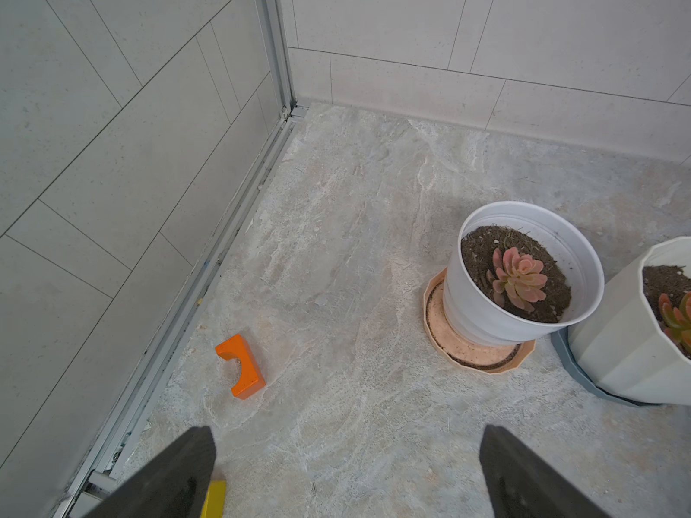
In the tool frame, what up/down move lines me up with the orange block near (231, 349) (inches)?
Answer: 5.1 in down.
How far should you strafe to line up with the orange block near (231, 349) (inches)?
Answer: 5.1 in to the left.
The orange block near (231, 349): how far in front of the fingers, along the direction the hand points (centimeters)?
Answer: 18.8 cm.
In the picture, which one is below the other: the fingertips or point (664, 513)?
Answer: Point (664, 513).
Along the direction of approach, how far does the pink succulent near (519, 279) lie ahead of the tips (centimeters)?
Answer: 18.7 cm.
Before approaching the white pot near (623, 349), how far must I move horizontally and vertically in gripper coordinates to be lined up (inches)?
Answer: 10.0 in to the right, 3.6 in down.
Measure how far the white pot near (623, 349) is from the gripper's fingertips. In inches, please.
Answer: 12.0 in.
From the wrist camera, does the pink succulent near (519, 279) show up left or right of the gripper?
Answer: Right.
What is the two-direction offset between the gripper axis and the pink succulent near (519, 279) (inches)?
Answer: 6.6 in to the right, 1.8 in down.
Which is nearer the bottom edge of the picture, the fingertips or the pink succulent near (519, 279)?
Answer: The fingertips.
